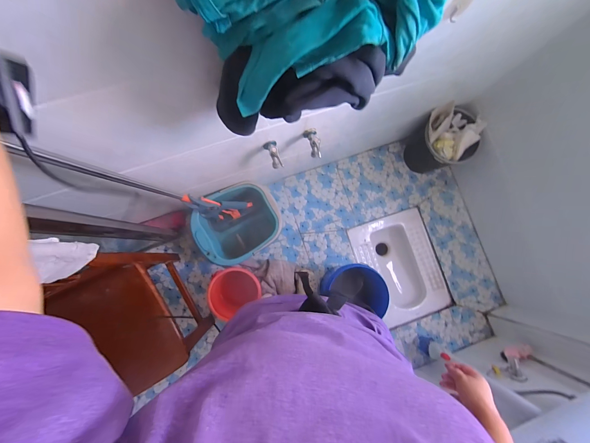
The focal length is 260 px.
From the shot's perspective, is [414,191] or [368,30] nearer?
[368,30]

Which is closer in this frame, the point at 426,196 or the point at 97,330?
the point at 97,330

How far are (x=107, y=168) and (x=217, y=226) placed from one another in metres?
0.613

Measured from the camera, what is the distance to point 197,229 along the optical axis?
1.110 meters

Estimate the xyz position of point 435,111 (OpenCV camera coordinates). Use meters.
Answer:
(0.612, -0.479, 1.116)

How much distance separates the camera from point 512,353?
1.046m

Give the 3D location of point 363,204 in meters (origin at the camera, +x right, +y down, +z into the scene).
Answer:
(0.364, -0.088, 1.372)

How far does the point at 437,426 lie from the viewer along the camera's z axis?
197 mm

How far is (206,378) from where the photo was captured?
19.1cm

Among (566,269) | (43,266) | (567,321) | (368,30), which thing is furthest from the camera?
(567,321)

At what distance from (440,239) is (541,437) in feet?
2.807

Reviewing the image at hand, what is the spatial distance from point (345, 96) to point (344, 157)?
1.076 metres

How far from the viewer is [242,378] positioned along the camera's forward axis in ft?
0.616

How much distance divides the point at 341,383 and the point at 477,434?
0.111m

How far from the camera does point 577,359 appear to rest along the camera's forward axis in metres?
1.346

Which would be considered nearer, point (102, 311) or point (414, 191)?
point (102, 311)

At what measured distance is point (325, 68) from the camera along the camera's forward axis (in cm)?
29.0

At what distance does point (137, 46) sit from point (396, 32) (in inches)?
14.57

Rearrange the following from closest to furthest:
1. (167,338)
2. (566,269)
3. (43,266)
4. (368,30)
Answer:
(368,30), (43,266), (167,338), (566,269)

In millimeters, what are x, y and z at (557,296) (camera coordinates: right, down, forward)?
(1369, 392, 1343)

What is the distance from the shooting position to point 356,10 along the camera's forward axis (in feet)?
0.802

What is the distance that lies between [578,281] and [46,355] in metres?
1.811

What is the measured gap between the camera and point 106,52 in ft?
1.237
